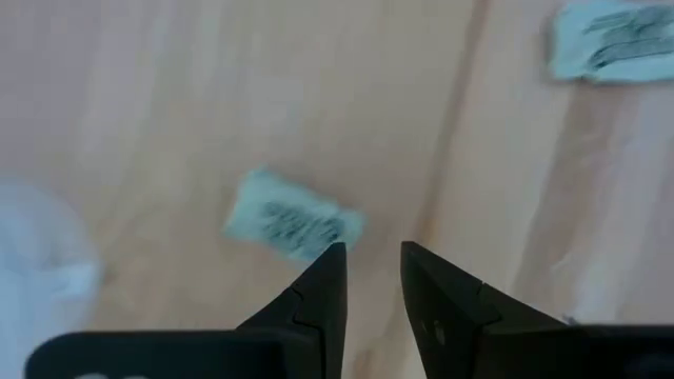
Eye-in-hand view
Operator: From where this photo was taken, how far away is the surface at (387, 152), in centimetres?
Robot: 13.8
Operator: Is the surface at (143, 146) in excess of 8.7cm from the lens?
Robot: Yes.
Operator: In this picture, how far from the camera is the surface at (319, 248), in centimetres?
Robot: 13.9
Operator: I'm checking: the surface at (629, 340) further than 7cm from the camera?
Robot: No.
Operator: Determine whether the surface at (62, 178) is positioned at a distance of less than 6cm from the camera.
Robot: No.
Operator: Find the distance between the surface at (316, 202) and the camera. Give it in centimetres.
Robot: 13.9
Operator: How far do you reckon the surface at (387, 152) is from the surface at (629, 340), in centimetres?
Robot: 10.9
